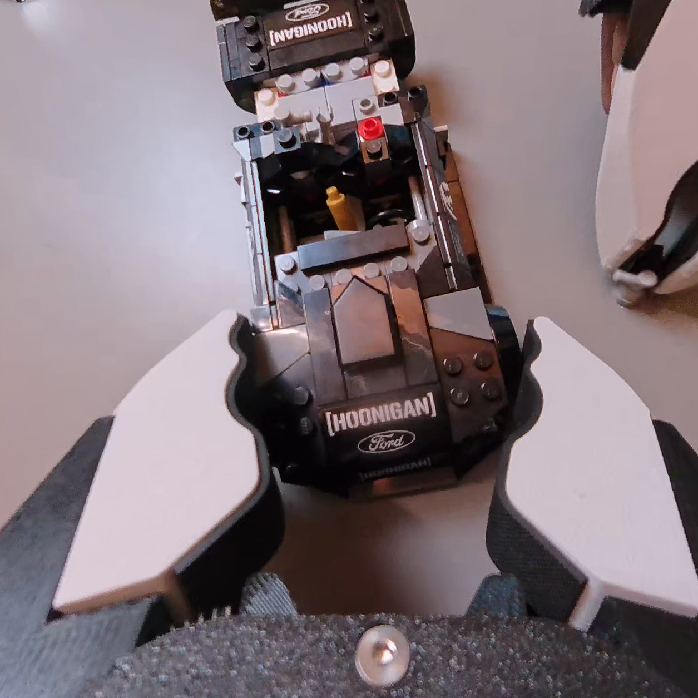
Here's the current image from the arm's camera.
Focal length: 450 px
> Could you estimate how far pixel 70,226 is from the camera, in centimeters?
18.4
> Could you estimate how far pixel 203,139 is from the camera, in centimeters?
18.3
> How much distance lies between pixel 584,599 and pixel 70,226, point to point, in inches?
8.0
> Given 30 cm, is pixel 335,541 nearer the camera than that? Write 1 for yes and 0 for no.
1
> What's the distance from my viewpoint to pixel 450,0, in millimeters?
177
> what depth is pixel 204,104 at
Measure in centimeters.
18.7
